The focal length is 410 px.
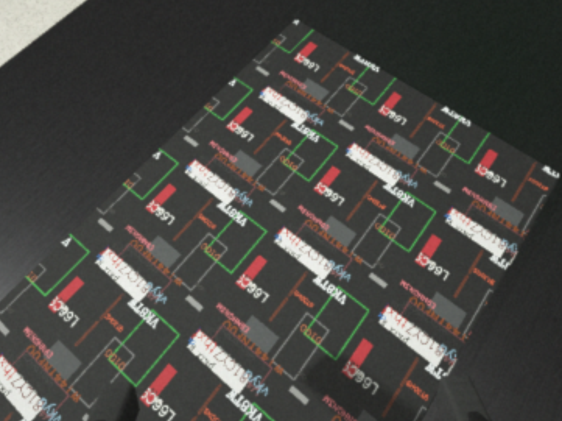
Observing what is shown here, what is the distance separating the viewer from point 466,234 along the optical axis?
184 mm

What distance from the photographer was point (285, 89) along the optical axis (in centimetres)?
21.4

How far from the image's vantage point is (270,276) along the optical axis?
180mm

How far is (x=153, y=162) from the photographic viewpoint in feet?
0.66

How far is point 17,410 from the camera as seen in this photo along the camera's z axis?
165 mm

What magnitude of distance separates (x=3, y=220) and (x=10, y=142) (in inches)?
1.75

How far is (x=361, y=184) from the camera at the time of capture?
19.4cm

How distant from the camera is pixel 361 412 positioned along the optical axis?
0.529ft

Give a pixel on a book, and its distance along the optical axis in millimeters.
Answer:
[260, 284], 179 millimeters

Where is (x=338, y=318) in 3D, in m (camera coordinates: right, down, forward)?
(0.024, 0.044, 0.173)

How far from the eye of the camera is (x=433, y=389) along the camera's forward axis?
163mm

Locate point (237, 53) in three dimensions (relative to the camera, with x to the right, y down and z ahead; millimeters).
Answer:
(-26, -93, 237)

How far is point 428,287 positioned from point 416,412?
0.05 m

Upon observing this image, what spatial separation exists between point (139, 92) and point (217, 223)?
0.318 feet
